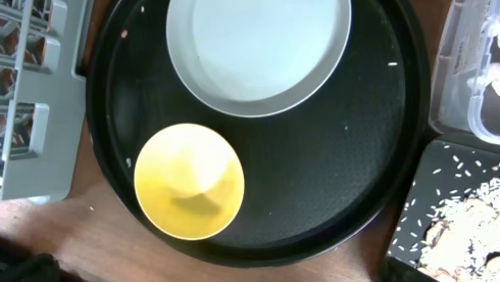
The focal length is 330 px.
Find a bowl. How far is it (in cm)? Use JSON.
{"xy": [189, 177], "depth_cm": 38.7}
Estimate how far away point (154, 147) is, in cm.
35.4
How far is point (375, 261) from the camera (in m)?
0.346
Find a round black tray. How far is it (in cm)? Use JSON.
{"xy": [327, 153], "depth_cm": 34.7}
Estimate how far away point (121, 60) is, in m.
0.404
